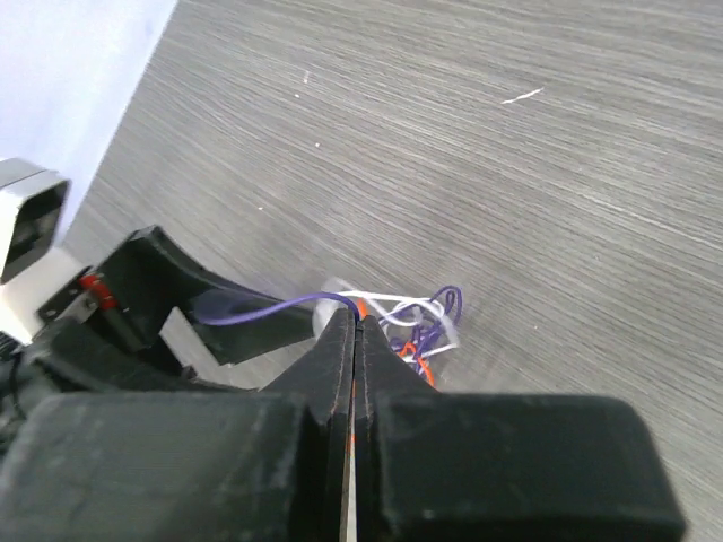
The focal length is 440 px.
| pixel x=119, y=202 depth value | 0.484 m |
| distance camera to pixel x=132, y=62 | 0.520 m |
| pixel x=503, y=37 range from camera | 0.292 m |
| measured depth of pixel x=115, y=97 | 0.527 m |
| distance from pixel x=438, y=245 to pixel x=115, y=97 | 0.462 m |
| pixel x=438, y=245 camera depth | 0.291 m |
